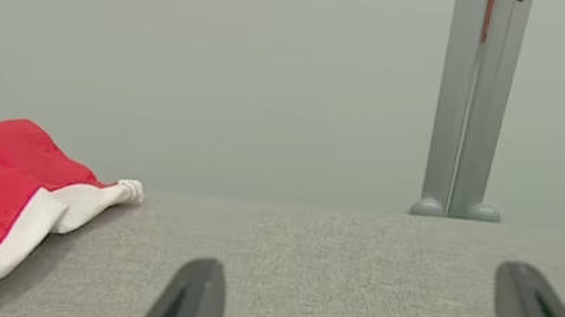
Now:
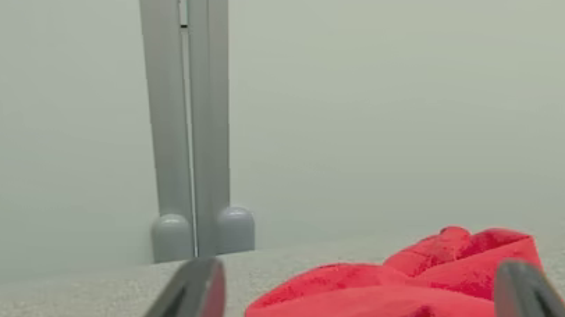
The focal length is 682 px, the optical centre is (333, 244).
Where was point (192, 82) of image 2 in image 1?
[477, 88]
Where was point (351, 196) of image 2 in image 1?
out of view
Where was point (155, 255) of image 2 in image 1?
hidden
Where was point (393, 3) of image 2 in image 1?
out of view
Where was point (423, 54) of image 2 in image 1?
out of view
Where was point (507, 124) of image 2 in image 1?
out of view
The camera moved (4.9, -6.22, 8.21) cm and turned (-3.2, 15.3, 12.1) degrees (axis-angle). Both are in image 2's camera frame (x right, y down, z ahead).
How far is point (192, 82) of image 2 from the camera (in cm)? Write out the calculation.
In image 1: (477, 88)
Lens distortion: small
With the camera's turn undone = (477, 88) rotated by (3.2, -15.3, -12.1) degrees = (255, 42)
Shift in x = 255 - 192 = 63 px
Pixels from centre = 255 - 333 = -78 px
Depth = (focal length * move right - pixels from centre * move ahead) / shift = (682 * 4.9 - (-78) * 8.21) / 63 = (3341.8 - (-640.38)) / 63 = 3982.18 / 63 = 63.2 cm
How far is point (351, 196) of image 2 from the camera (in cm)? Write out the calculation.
In image 1: out of view, so can't triangulate
Estimated depth ~ 74.9 cm
